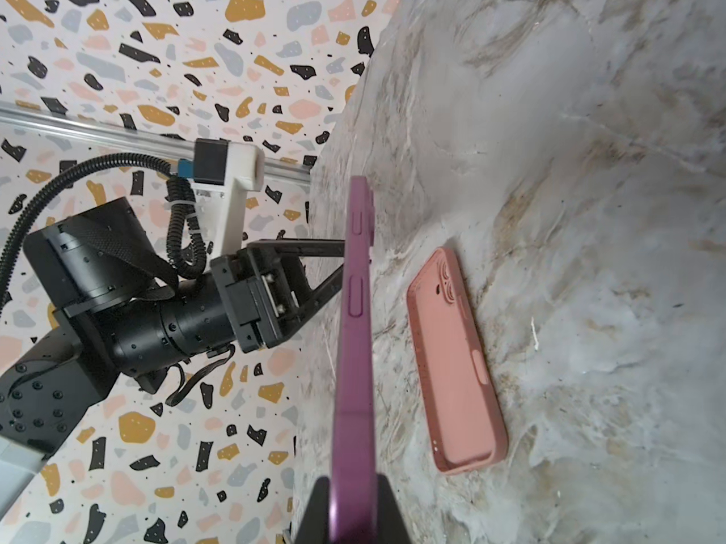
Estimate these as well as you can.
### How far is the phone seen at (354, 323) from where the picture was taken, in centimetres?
Close to 9.1 centimetres.

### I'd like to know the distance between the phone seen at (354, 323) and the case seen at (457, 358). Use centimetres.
About 21.3 centimetres.

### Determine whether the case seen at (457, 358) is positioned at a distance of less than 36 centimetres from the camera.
Yes.

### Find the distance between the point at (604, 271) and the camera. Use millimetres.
Depth: 187 millimetres.

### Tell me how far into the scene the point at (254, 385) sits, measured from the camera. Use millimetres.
Looks like 799 millimetres.

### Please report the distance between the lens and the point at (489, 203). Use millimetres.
273 millimetres.

